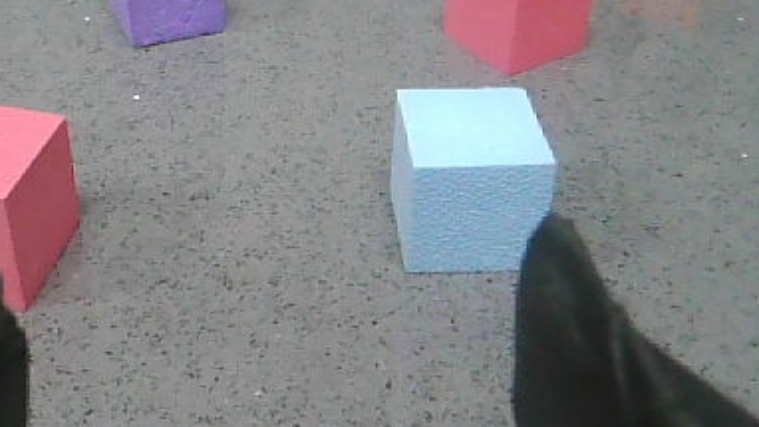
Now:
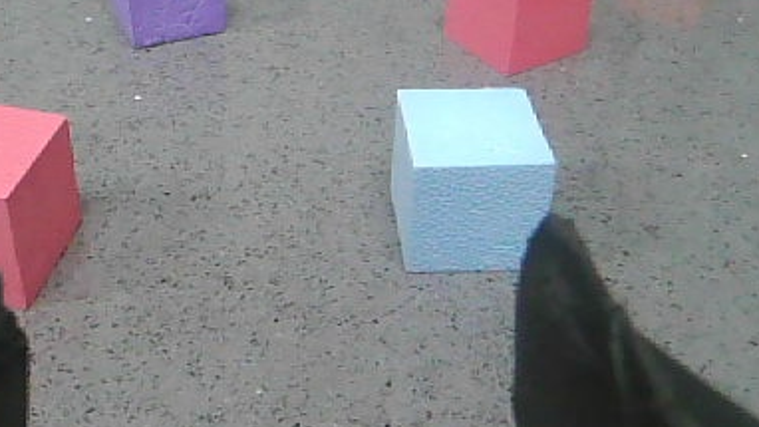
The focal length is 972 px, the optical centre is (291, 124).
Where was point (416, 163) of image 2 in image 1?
[415, 164]
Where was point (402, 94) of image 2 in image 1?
[401, 93]
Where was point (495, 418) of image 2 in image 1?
[495, 419]
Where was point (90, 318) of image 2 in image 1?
[88, 319]
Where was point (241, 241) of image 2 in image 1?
[240, 241]
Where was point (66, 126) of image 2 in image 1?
[65, 126]
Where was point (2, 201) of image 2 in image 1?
[1, 202]
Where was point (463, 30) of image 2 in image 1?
[463, 30]
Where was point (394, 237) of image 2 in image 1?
[393, 238]
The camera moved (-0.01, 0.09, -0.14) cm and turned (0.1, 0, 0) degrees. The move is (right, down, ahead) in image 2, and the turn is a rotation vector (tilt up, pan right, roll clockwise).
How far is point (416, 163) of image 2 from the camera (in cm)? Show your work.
In image 1: (415, 164)
Lens distortion: small
Without the rotation = (415, 164) rotated by (-0.1, 0, 0) degrees = (415, 166)
Shift in y = 166 - 163 = 3 px, too small to triangulate
Estimated depth ≈ 39.7 cm
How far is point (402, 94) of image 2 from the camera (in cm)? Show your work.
In image 1: (401, 93)
Lens distortion: small
Without the rotation = (401, 93) rotated by (-0.1, 0, 0) degrees = (401, 95)
Shift in x = 401 - 402 = -1 px, too small to triangulate
Estimated depth ≈ 44.1 cm
